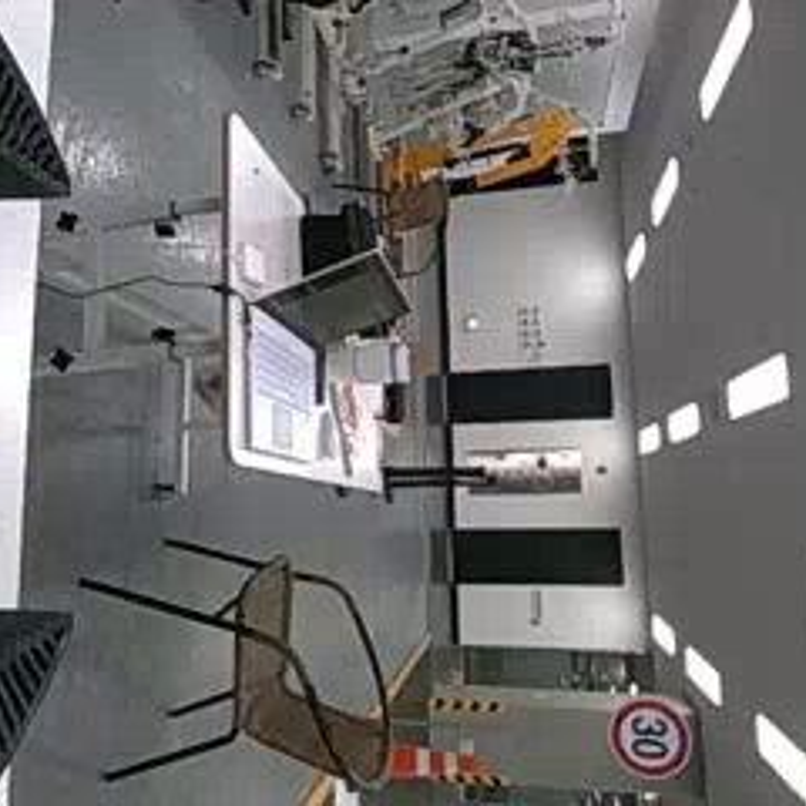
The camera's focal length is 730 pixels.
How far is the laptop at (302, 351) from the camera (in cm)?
119.9
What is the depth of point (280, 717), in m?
1.904
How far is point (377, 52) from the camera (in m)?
5.161
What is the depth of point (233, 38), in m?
3.156
